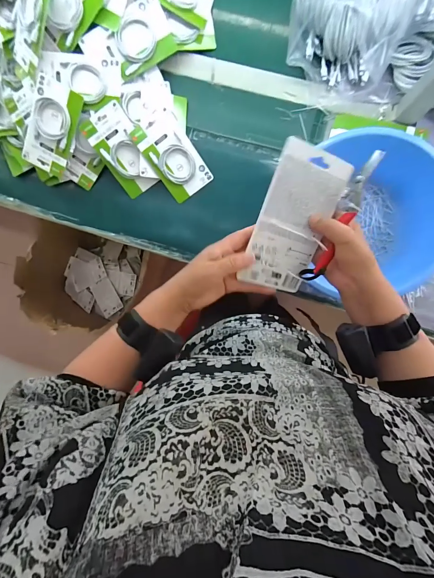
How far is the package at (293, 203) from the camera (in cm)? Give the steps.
Edge pixels: (322, 149), (269, 287)
Real size ≈ 19.3 cm
Size in pixels = √((322 − 269)² + (287 − 149)²) = 148 px
Focal length ≈ 290 px
Depth = focal length × real size ÷ size in pixels = 290 × 19.3 ÷ 148 = 37.8 cm
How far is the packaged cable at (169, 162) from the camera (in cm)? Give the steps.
Edge pixels: (147, 118), (197, 192)
Real size ≈ 20.2 cm
Size in pixels = √((197 − 147)² + (192 − 118)²) = 89 px
Depth = focal length × real size ÷ size in pixels = 290 × 20.2 ÷ 89 = 65.8 cm
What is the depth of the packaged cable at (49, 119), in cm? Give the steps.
Edge pixels: (61, 83), (41, 170)
Real size ≈ 19.7 cm
Size in pixels = √((61 − 41)² + (170 − 83)²) = 89 px
Depth = focal length × real size ÷ size in pixels = 290 × 19.7 ÷ 89 = 64.2 cm
